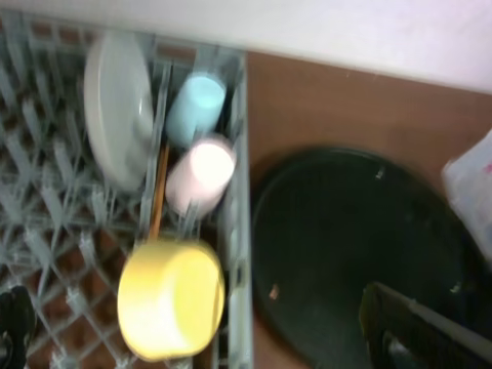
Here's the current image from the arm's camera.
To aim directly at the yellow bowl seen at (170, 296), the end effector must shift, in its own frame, down.
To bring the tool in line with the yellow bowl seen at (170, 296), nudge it left.
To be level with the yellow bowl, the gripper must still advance 14.8 cm.
